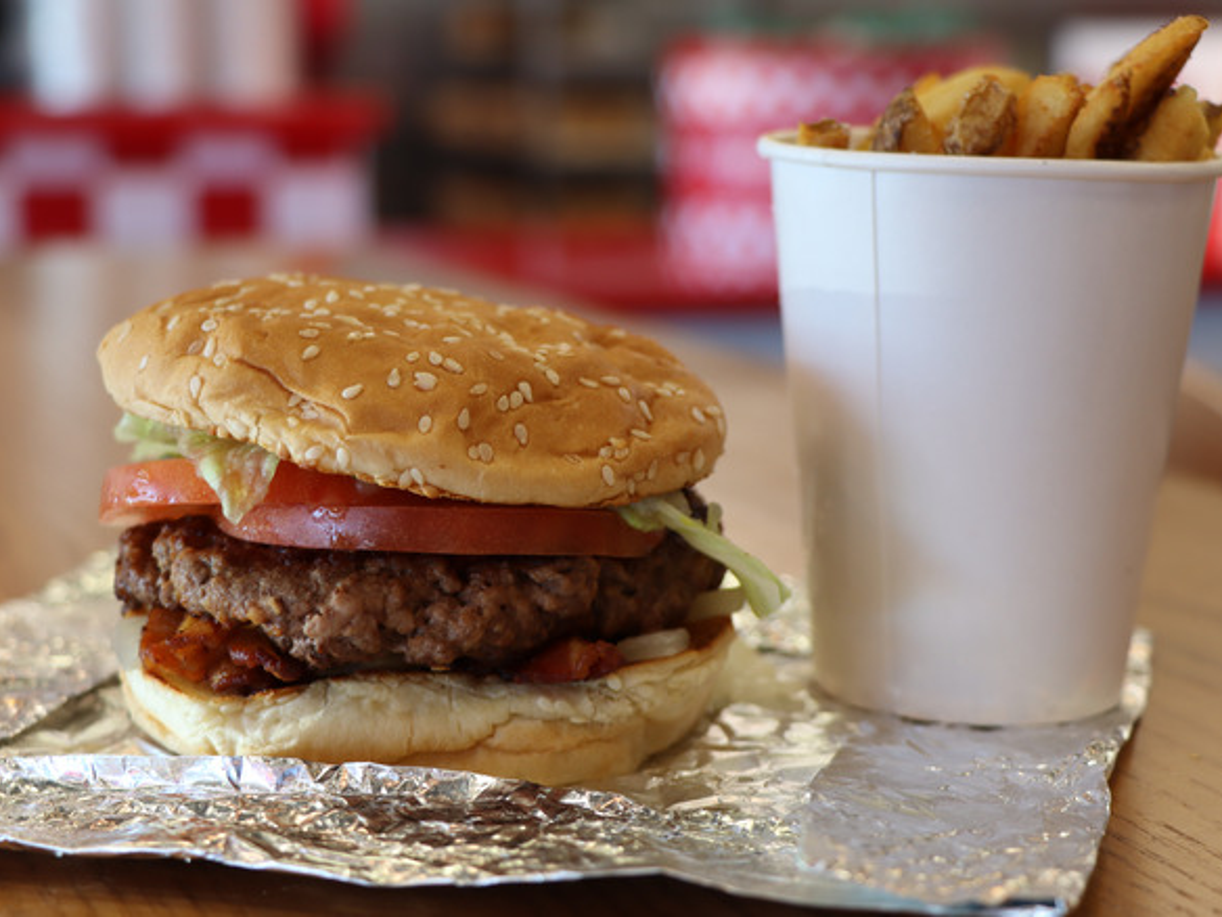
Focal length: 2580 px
Q1. How far back from the lens is the white paper cup at x=982, y=415?
A1. Roughly 0.455 metres.

Q2. Tell me the distance from the viewpoint to the bottom bun at x=446, y=714.
A2. Roughly 0.439 metres.

Q3. What distance is the hamburger at x=413, y=532 from the camera at?
A3. Roughly 0.432 metres.

Q4. So how far away from us is the surface at x=938, y=419 in this picture?
A4. Roughly 0.457 metres.

Q5. I want to know how far the top bun at x=419, y=388 is from the camera.
A5. Roughly 0.432 metres.

Q6. Is the beef patty at x=404, y=597 out past 0.3 metres from the camera?
A6. Yes.

Q7. What distance is the surface at x=913, y=333 from the camera at?
A7. Roughly 0.455 metres.

